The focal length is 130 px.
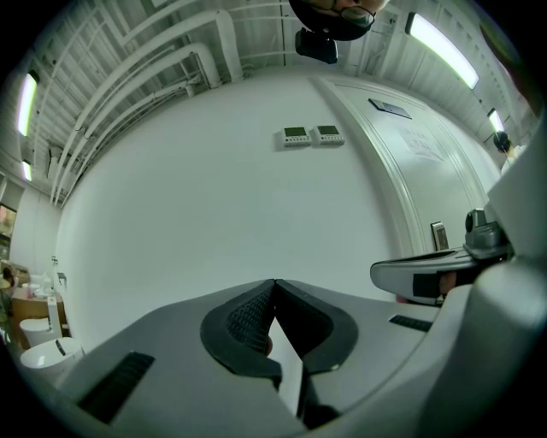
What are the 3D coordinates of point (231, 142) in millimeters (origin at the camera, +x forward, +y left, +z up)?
(403, 149, 264)

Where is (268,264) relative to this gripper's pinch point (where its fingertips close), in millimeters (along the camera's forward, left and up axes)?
(160, 19, -48)

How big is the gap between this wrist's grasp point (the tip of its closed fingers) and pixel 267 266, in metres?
0.17

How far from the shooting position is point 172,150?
0.44 metres

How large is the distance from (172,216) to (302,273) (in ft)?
1.29

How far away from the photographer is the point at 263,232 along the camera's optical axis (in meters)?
0.29

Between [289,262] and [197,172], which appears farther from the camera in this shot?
[197,172]

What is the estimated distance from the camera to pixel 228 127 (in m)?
0.44

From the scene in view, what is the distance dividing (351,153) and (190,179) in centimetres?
52.5

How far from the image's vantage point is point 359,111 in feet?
1.41

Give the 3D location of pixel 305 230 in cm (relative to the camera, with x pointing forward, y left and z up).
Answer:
(28.6, -7.2, -2.9)

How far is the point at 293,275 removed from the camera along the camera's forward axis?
10.16 inches

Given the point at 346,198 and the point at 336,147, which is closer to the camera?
the point at 346,198

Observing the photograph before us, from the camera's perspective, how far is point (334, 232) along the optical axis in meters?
0.28

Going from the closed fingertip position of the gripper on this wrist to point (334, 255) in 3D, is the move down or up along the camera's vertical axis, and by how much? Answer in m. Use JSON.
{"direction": "down", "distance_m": 0.029}

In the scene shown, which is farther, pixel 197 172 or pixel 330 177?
pixel 197 172

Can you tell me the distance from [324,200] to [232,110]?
1.912ft

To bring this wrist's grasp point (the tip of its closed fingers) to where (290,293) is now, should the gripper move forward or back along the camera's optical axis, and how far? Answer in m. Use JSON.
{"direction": "back", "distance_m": 0.029}

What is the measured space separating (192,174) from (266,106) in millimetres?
434

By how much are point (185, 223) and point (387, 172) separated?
0.60 meters

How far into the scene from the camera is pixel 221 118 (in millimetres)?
470

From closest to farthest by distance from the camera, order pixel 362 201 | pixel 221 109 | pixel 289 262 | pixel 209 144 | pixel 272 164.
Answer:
pixel 289 262
pixel 362 201
pixel 272 164
pixel 209 144
pixel 221 109

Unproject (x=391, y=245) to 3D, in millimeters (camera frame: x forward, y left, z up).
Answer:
(255, -297, -69)

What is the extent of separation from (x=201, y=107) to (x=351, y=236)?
3.130 feet

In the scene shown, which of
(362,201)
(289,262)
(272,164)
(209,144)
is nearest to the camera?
(289,262)

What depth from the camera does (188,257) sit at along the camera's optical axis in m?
0.29

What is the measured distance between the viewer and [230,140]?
406mm
